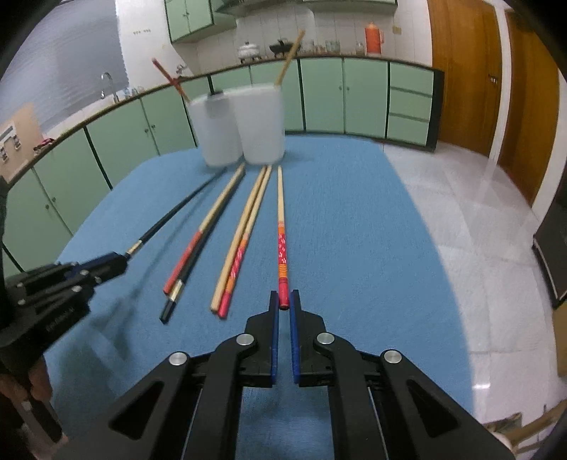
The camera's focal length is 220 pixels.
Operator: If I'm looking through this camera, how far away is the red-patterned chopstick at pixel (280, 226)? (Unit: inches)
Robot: about 8.4 inches
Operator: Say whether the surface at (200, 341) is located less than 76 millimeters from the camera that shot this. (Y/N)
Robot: N
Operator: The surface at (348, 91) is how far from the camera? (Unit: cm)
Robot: about 141.5 centimeters
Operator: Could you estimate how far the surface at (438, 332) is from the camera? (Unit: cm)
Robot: about 12.3 centimeters
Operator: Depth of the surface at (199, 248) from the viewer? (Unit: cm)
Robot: about 21.0 centimeters
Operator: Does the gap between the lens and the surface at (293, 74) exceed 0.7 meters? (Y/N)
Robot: Y
